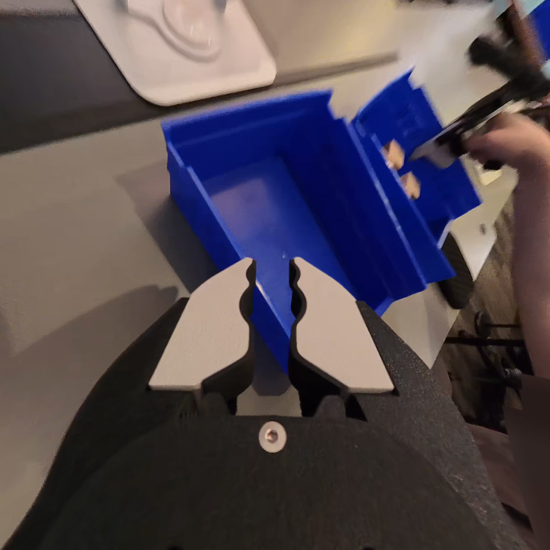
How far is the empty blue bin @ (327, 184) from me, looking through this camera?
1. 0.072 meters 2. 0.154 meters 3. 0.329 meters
3.

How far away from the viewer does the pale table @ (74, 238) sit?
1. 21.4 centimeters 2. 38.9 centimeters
1.

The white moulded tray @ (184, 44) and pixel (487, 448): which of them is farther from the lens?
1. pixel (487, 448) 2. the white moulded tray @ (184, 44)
1.

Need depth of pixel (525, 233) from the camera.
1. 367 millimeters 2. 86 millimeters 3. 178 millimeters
1.

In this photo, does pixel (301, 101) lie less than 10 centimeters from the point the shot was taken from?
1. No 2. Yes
1.

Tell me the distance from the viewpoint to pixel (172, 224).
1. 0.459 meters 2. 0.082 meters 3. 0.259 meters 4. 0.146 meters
3.

